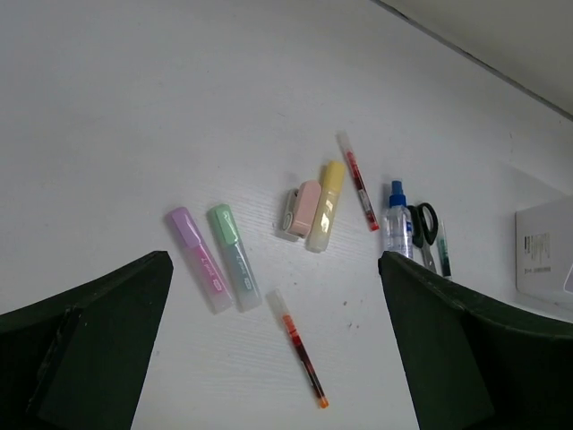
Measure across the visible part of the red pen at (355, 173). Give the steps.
Actual size: about 14.3 cm
Endpoints: (340, 132), (376, 229)
Size in the image = sqrt((376 - 340)^2 + (229 - 132)^2) = 103 px
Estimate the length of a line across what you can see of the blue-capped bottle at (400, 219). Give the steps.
Actual size: about 3.6 cm
Endpoints: (383, 219), (411, 219)
Size in the image = 411 - 383 = 28 px
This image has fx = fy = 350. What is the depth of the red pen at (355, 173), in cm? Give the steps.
Depth = focal length * actual size / size in the image = 350 * 14.3 / 103 = 48.6 cm
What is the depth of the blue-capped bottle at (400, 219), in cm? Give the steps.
Depth = focal length * actual size / size in the image = 350 * 3.6 / 28 = 45.0 cm
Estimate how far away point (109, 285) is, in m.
0.103
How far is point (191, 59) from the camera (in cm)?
41.9
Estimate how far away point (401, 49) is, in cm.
57.1
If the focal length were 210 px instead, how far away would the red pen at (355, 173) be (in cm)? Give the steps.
Depth = focal length * actual size / size in the image = 210 * 14.3 / 103 = 29.2 cm
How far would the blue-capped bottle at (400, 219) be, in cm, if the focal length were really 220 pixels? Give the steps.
Depth = focal length * actual size / size in the image = 220 * 3.6 / 28 = 28.3 cm
